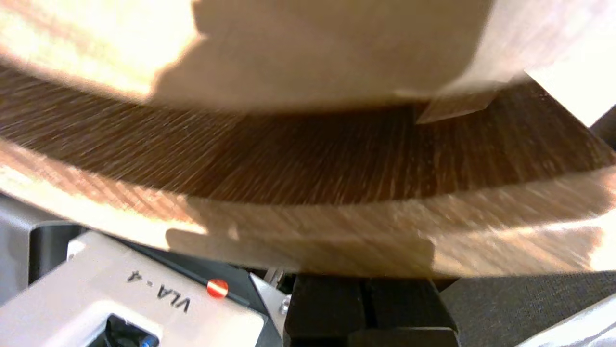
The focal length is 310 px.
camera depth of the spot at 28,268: 0.313 m
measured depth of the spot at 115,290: 0.282 m
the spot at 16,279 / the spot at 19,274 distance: 0.010 m
